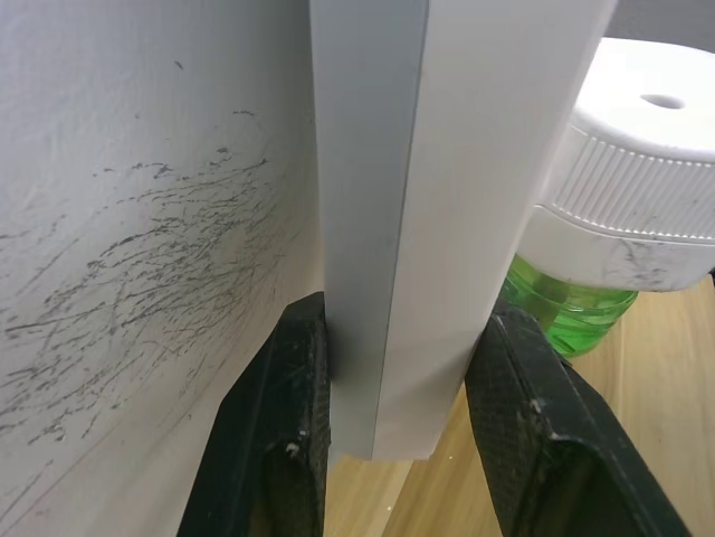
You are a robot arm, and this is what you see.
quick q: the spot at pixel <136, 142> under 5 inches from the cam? Yes
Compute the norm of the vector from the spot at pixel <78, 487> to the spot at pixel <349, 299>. The spot at pixel <349, 299> lies at a distance from the spot at pixel <78, 487> of about 3 inches.
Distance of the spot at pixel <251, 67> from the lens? The depth of the spot at pixel <251, 67> is 3 inches.
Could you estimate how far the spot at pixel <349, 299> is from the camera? The spot at pixel <349, 299> lies at roughly 3 inches from the camera.
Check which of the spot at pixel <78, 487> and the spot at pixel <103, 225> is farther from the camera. Ranking the spot at pixel <78, 487> and the spot at pixel <103, 225> by depth, the farther comes out as the spot at pixel <78, 487>.
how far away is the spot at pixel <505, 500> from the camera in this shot The range from the camera to the spot at pixel <505, 500> is 3 inches.
